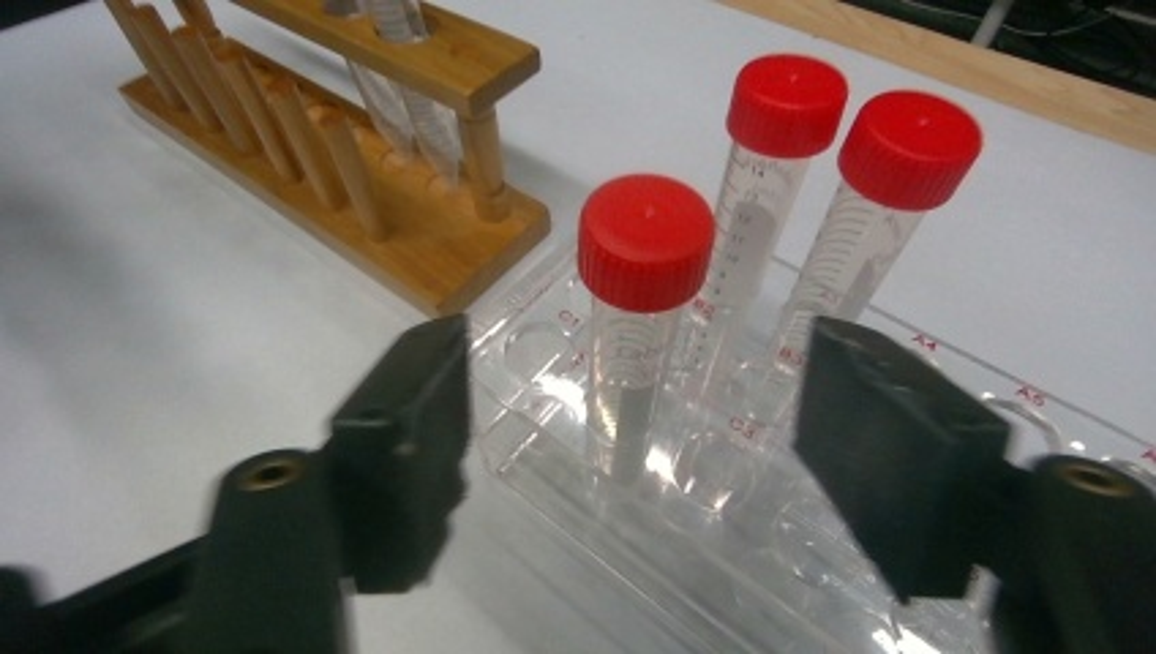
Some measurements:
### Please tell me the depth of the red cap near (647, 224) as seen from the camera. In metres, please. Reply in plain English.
The camera sees the red cap near (647, 224) at a depth of 0.088 m.

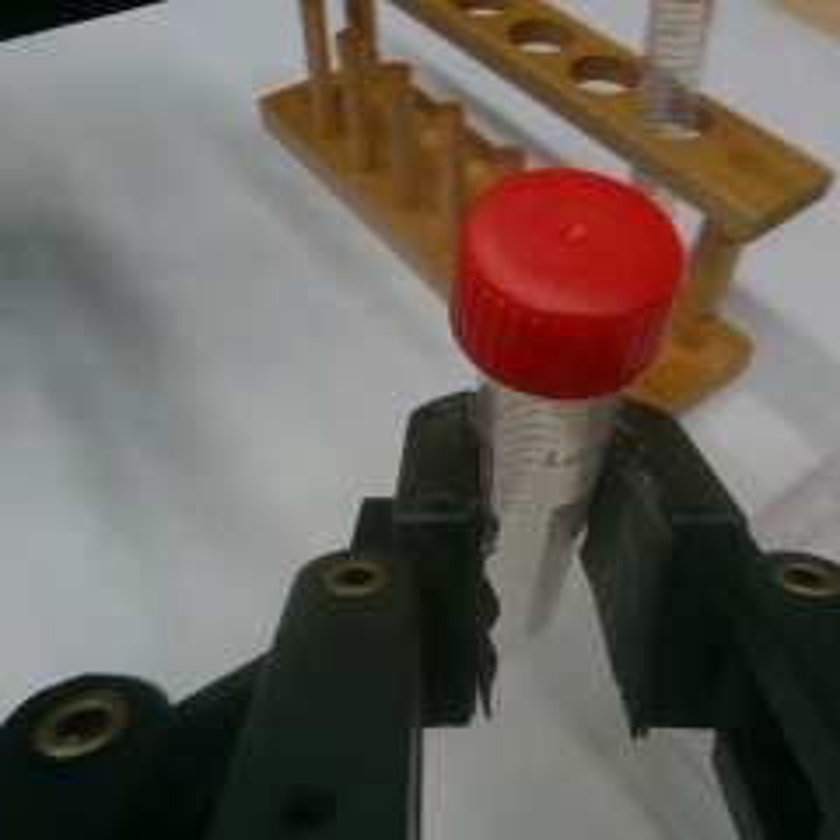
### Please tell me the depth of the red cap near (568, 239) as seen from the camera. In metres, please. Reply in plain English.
The camera sees the red cap near (568, 239) at a depth of 0.065 m.

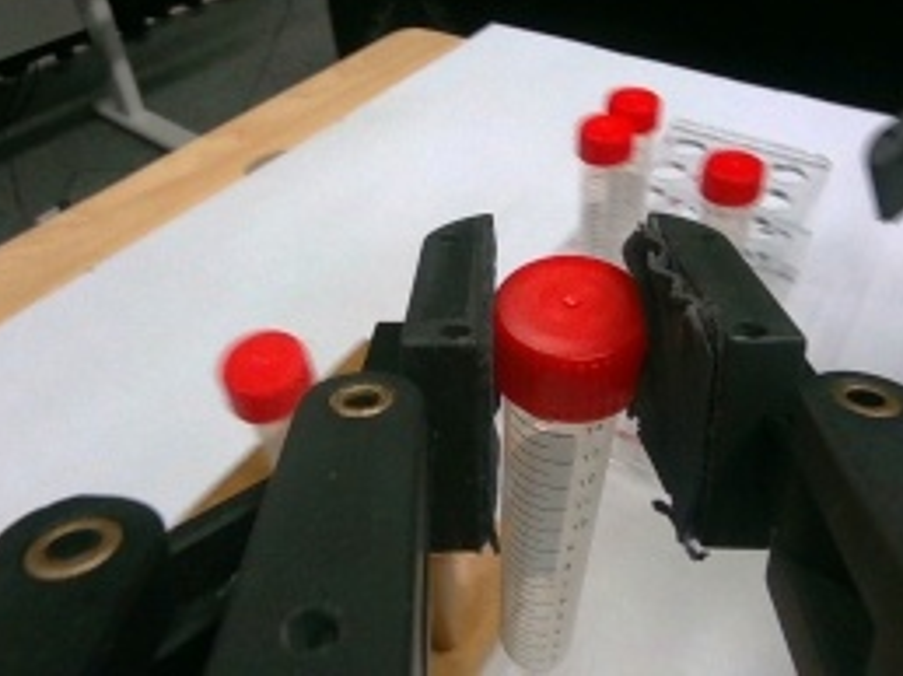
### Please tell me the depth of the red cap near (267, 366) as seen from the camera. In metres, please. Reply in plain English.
The camera sees the red cap near (267, 366) at a depth of 0.177 m.

